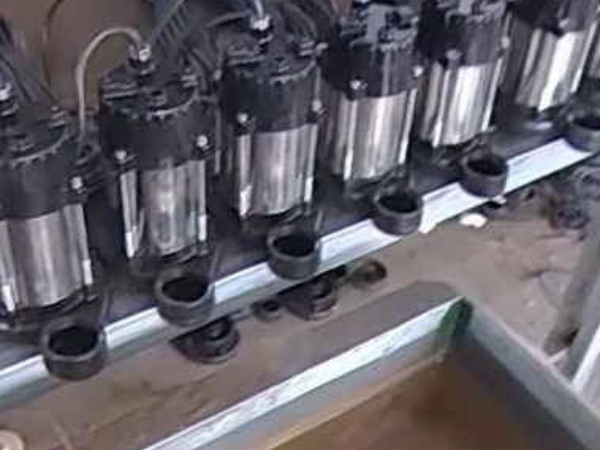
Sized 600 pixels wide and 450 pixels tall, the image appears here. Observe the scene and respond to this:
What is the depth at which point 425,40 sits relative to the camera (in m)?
0.941

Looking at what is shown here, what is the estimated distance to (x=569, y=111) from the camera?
1.093 metres

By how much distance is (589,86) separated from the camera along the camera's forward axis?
3.799ft

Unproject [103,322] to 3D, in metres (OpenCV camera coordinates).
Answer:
(-0.179, 0.089, 0.815)

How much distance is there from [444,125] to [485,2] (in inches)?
5.70

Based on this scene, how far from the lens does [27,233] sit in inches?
29.10

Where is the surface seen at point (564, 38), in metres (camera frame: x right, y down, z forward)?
(0.304, -0.213, 1.034)

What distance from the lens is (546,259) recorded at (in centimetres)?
206.6

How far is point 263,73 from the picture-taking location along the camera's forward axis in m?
0.831

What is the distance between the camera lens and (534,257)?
2.056m

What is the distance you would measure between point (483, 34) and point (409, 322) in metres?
0.309

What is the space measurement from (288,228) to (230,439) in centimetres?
22.5

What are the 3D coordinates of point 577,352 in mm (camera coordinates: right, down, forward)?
(517, 238, 1656)

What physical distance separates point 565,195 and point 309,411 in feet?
4.661

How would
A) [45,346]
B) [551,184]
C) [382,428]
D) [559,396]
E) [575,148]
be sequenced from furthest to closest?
[551,184] → [575,148] → [382,428] → [559,396] → [45,346]

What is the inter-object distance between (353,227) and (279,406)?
0.756 ft

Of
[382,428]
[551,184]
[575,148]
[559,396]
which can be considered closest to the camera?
[559,396]

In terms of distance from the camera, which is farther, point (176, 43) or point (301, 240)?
point (176, 43)

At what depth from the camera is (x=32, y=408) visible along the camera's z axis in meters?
1.624

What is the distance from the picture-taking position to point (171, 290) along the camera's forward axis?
0.861 m

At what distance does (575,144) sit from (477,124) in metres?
0.145

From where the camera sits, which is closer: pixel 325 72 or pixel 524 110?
pixel 325 72

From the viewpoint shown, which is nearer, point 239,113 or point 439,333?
point 239,113
